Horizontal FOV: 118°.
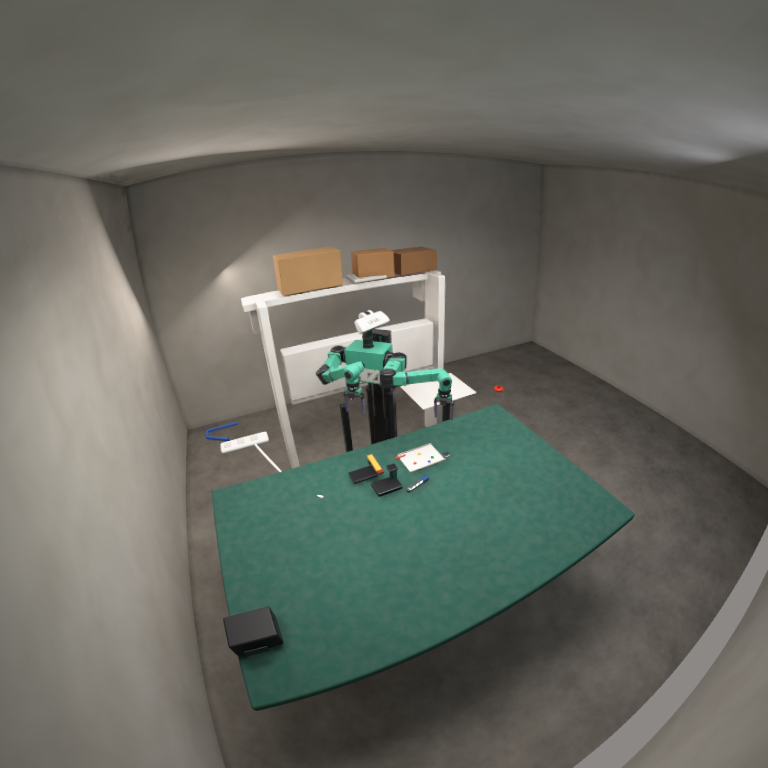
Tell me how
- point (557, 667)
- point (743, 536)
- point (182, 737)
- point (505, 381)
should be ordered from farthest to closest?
point (505, 381)
point (743, 536)
point (557, 667)
point (182, 737)

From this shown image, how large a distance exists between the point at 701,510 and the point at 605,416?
4.971ft

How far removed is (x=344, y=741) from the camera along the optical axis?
1.247 meters

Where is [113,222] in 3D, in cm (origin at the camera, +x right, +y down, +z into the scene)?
(-201.8, -120.5, 209.2)

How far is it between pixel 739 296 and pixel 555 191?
264.6 cm

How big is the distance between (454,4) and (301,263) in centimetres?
204.9

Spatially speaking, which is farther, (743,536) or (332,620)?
(743,536)

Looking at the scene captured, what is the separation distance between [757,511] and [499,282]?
4.012 metres

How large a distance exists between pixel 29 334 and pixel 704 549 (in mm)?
4155

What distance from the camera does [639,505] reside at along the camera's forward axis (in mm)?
2430

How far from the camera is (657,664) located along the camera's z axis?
51.97 inches

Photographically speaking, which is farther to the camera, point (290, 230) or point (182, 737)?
point (290, 230)

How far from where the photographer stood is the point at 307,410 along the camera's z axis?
12.927 ft

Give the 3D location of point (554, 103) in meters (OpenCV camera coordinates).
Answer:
(0.718, -1.182, 1.146)

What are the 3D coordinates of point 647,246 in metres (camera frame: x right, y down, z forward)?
(2.810, -1.466, 3.105)

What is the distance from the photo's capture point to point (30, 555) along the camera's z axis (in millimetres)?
660

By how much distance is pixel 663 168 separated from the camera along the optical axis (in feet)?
7.429

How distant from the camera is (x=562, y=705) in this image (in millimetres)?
1289

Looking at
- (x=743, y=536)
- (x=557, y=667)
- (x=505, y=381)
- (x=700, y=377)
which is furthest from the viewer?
(x=505, y=381)

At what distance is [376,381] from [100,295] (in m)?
1.820

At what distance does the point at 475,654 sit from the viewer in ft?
5.447

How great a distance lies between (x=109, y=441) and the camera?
5.123ft
